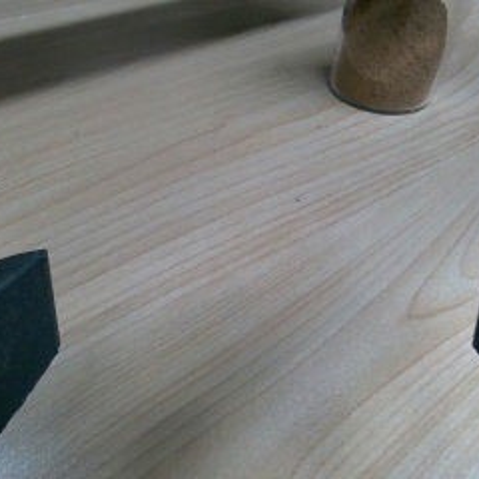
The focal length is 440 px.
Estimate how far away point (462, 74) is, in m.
0.256
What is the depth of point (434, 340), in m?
0.136
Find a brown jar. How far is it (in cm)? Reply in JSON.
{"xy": [390, 60], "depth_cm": 20.5}
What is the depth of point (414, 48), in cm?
20.0
